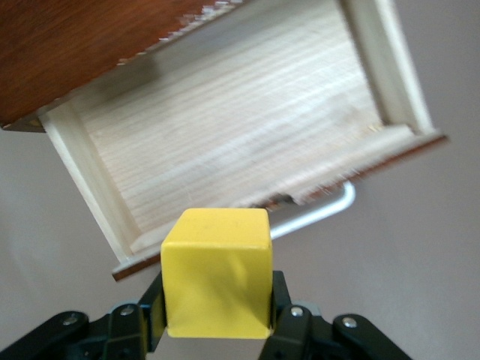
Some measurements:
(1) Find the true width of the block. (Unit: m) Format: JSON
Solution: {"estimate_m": 0.051}
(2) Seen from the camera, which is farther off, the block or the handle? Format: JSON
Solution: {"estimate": "handle"}
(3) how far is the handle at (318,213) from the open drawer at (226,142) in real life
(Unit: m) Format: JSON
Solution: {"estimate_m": 0.122}
